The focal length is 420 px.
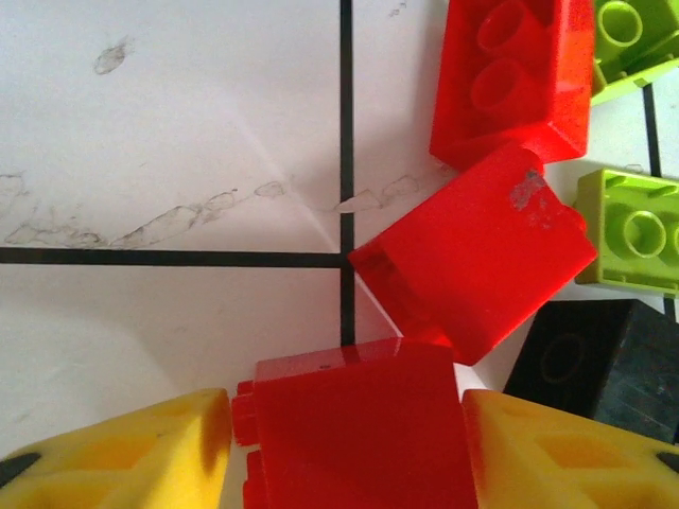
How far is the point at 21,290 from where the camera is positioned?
98 mm

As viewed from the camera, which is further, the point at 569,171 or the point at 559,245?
the point at 569,171

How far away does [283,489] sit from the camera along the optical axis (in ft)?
0.238

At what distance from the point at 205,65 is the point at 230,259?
53mm

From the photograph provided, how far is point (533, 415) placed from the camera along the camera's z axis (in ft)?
0.255

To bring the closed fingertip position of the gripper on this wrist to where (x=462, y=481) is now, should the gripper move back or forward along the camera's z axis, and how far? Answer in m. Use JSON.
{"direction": "back", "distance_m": 0.018}

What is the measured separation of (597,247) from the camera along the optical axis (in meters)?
0.109

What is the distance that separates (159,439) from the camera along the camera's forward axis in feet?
0.227

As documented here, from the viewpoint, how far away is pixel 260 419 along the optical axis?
0.074 m

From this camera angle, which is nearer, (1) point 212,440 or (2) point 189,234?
(1) point 212,440

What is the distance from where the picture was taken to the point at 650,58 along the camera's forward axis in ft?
0.374

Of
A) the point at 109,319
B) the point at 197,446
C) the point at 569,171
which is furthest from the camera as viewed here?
the point at 569,171

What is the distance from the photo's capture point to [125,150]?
0.106m

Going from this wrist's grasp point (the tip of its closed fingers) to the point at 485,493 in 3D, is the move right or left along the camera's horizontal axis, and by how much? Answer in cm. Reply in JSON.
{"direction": "right", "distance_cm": 2.7}

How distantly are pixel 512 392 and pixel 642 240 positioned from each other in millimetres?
56

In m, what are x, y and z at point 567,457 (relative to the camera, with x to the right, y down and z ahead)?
(0.040, 0.035, 0.072)

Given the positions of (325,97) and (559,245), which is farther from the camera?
(325,97)

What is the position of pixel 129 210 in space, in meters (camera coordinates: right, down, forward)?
(-0.052, -0.012, 0.104)

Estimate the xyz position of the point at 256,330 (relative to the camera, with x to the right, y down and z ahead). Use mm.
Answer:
(-20, 18, 106)

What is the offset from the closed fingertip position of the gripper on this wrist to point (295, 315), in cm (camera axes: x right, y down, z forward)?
(-1.2, -1.9, 1.4)

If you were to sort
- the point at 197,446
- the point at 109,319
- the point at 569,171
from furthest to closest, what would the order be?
the point at 569,171 → the point at 109,319 → the point at 197,446

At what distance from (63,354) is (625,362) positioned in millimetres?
125

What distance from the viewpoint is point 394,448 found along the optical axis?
0.247 feet

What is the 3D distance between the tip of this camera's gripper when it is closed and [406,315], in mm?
25

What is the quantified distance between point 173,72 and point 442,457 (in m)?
0.111

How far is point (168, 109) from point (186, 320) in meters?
0.055

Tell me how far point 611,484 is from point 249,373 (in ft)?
0.248
